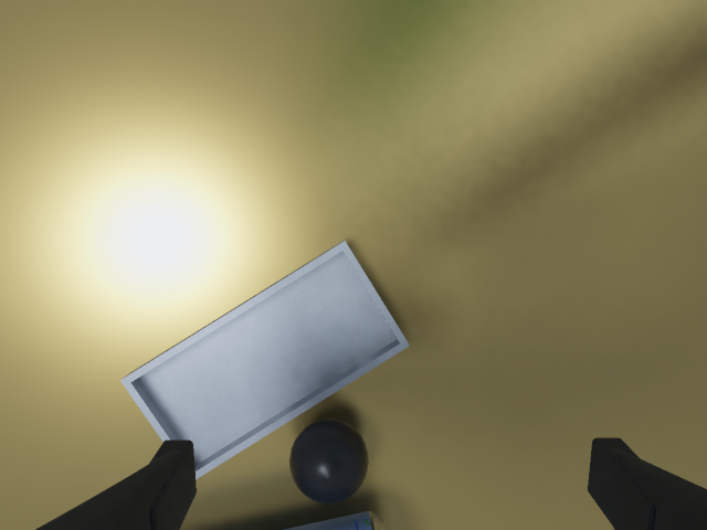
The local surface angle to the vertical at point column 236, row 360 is 90°.
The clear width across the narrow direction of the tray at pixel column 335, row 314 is 1.7 inches.
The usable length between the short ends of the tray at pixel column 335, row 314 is 3.9 inches.
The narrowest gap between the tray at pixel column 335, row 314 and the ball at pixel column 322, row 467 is 0.2 inches.
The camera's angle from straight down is 6°.
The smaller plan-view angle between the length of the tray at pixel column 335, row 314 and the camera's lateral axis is 32°.
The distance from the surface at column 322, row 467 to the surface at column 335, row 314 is 2.4 inches.
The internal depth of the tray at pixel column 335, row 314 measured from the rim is 0.3 inches.
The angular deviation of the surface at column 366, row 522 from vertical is 1°.
